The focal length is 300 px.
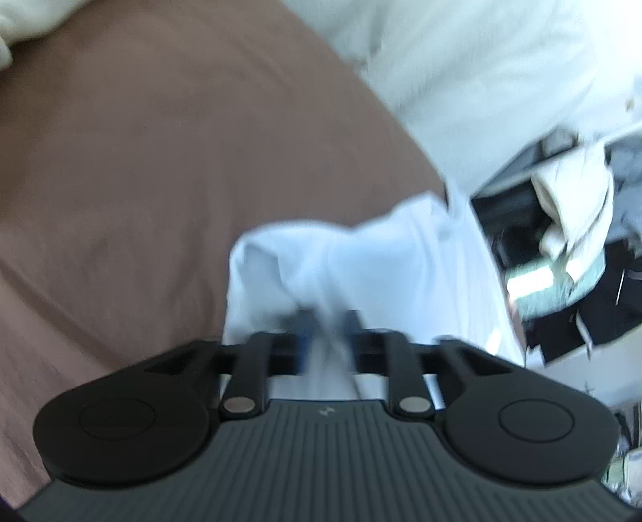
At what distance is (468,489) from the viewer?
0.04 m

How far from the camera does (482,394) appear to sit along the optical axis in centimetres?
6.1

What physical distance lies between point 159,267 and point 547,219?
3.719ft

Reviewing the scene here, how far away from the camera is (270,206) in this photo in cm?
16.9

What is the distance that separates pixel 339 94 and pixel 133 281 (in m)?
0.28

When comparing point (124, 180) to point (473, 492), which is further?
point (124, 180)

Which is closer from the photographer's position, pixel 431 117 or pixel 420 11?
pixel 420 11

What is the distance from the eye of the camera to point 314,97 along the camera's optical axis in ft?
0.83

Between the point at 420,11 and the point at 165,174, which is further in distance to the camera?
the point at 420,11

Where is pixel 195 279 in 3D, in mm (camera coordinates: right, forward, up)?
(-55, 122, -9)

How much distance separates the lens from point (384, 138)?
1.141 feet

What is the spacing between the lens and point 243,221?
0.15 metres

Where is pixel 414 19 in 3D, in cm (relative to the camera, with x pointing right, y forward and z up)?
(17.7, 43.3, 46.3)

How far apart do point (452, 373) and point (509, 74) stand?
0.75 metres

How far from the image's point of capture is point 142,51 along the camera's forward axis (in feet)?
0.41

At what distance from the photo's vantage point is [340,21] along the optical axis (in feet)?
1.52

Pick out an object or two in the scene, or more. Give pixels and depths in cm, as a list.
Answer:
- brown bed sheet (169, 153): 12.8 cm

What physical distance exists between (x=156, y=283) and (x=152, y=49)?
14.4 cm
